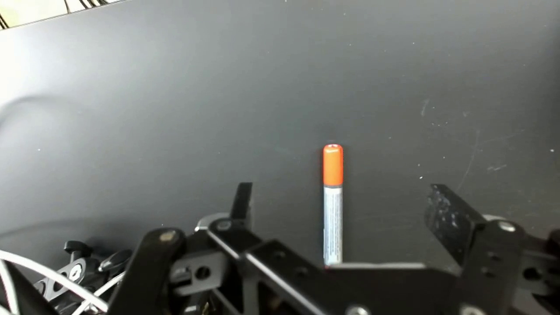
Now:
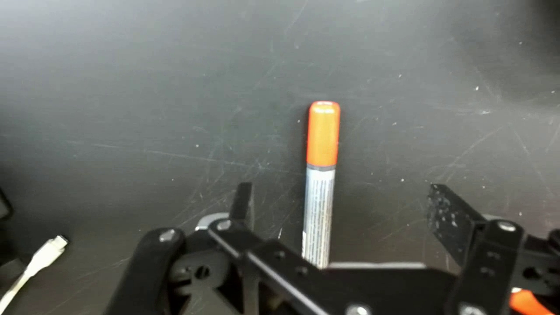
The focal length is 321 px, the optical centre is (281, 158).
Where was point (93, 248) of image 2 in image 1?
out of view
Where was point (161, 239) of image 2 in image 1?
on the gripper
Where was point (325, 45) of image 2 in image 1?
[480, 191]
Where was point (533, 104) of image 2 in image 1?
out of view
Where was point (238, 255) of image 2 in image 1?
on the gripper
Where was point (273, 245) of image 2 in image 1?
on the gripper
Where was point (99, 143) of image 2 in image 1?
hidden
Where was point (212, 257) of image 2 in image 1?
on the gripper
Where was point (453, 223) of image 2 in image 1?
on the gripper
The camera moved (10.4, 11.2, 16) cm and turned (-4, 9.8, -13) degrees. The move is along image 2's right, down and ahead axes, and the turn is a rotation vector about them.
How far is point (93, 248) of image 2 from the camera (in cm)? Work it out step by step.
Same point in image 1: out of view, so can't triangulate
Depth by eye ≈ 22.1 cm
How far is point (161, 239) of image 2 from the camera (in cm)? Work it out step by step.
Same point in image 1: it moves with the camera, so can't triangulate
Depth by eye ≈ 10.4 cm
